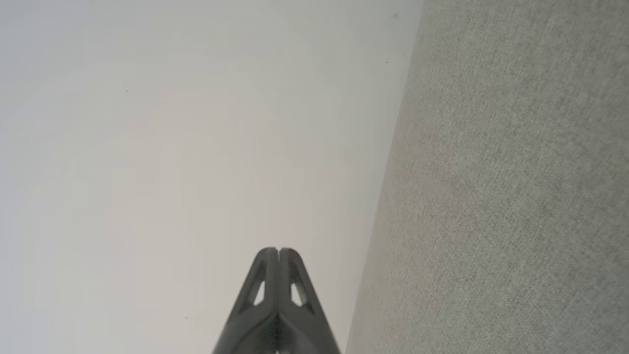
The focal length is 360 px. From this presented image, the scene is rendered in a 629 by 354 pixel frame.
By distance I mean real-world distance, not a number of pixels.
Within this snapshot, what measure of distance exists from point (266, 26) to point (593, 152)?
0.433 metres

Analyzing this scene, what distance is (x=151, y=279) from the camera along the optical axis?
24.29 inches

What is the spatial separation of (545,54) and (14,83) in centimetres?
59.2

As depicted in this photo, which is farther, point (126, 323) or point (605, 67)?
point (126, 323)

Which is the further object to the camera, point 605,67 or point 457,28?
point 457,28

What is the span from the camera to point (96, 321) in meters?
0.633

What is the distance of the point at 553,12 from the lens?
17.2cm

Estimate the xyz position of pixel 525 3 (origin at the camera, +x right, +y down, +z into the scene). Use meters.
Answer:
(0.101, -0.084, 0.189)

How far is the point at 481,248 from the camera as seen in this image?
0.703 ft

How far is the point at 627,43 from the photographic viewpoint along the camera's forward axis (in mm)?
137

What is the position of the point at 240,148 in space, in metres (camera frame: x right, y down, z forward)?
(-0.114, -0.043, 0.548)

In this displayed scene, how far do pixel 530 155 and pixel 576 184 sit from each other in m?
0.029

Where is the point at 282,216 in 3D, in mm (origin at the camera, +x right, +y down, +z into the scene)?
(-54, 66, 599)

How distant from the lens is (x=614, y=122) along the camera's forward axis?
142mm

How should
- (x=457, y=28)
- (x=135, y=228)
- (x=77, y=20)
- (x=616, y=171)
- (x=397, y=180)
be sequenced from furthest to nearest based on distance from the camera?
1. (x=135, y=228)
2. (x=77, y=20)
3. (x=397, y=180)
4. (x=457, y=28)
5. (x=616, y=171)

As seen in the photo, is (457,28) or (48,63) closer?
(457,28)

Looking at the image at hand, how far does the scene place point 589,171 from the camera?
5.96 inches

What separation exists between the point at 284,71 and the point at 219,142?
5.54 inches

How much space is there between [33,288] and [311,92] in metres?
0.588

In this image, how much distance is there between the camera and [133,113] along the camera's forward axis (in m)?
0.505

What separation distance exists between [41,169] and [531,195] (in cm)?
61.2

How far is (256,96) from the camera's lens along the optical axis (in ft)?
1.723

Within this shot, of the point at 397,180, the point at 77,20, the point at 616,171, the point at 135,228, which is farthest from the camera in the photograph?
the point at 135,228
